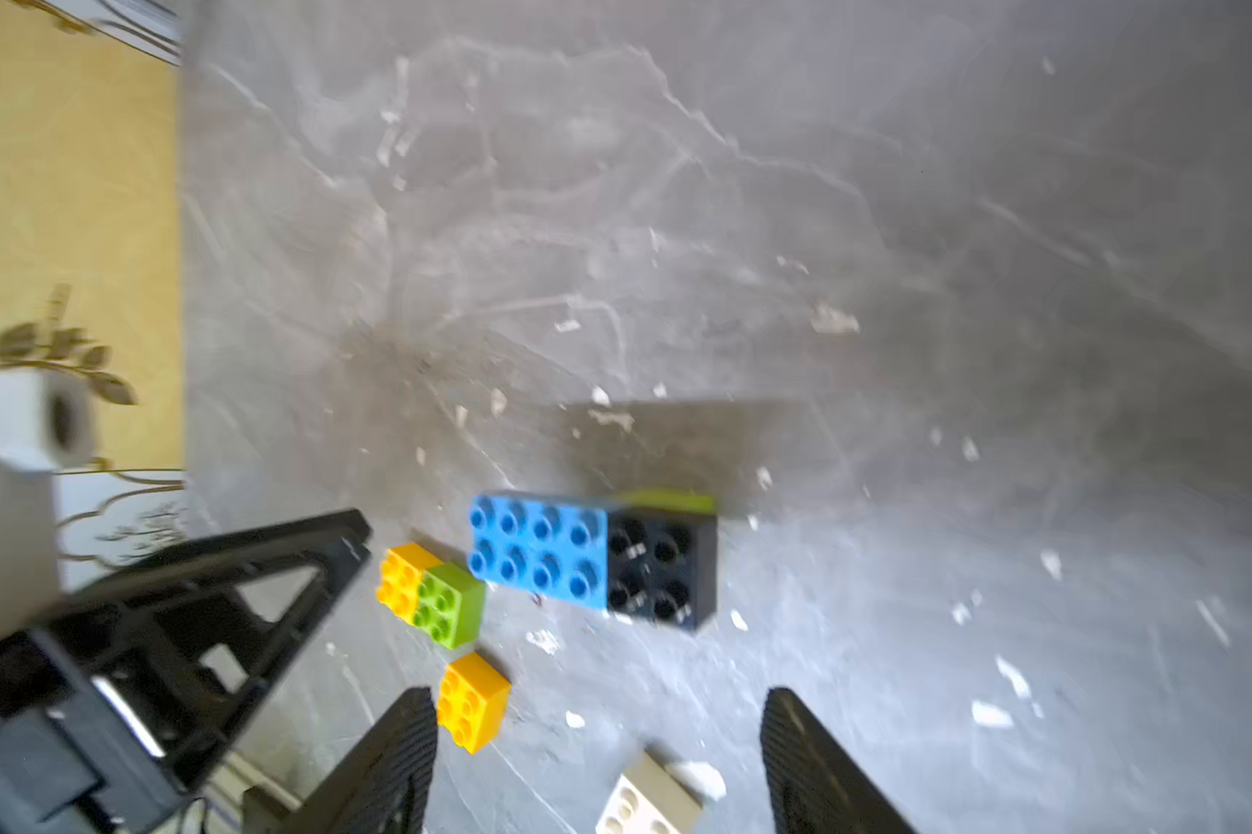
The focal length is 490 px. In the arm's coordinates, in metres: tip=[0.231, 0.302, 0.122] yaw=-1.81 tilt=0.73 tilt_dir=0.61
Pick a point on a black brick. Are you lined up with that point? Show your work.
Black brick: at (662, 572)
Spot straight below the gripper: (717, 608)
Offset right in the image ≈ -0.013 m
Offset up in the image ≈ 0.010 m
Image right, in the arm's axes = (cos(yaw), sin(yaw)) = (cos(-1.81), sin(-1.81)) = (-0.237, -0.972)
Image up, in the arm's axes = (-sin(yaw), cos(yaw)) = (0.972, -0.237)
Move = offset right × image right + offset up × image up = -0.013 × (-0.237, -0.972) + 0.010 × (0.972, -0.237) = (0.013, 0.010) m
Goal = tip + move = (0.231, 0.302) + (0.013, 0.010) = (0.244, 0.312) m
Length of the move = √(0.013² + 0.010²) = 0.016 m
Lined up (within 0.02 m)? 0.016 < 0.02, so yes
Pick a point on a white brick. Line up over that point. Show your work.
White brick: at (646, 819)
Spot straight below the gripper: (717, 608)
Offset right in the image ≈ -0.038 m
Offset up in the image ≈ -0.095 m
Image right, in the arm's axes = (cos(yaw), sin(yaw)) = (cos(-1.81), sin(-1.81)) = (-0.237, -0.972)
Image up, in the arm's axes = (-sin(yaw), cos(yaw)) = (0.972, -0.237)
Move = offset right × image right + offset up × image up = -0.038 × (-0.237, -0.972) + (-0.095) × (0.972, -0.237) = (-0.083, 0.059) m
Goal = tip + move = (0.231, 0.302) + (-0.083, 0.059) = (0.148, 0.361) m
Length of the move = √((-0.083)² + 0.059²) = 0.102 m
Lined up to begin with (within 0.02 m)? 0.102 ≥ 0.02, so no
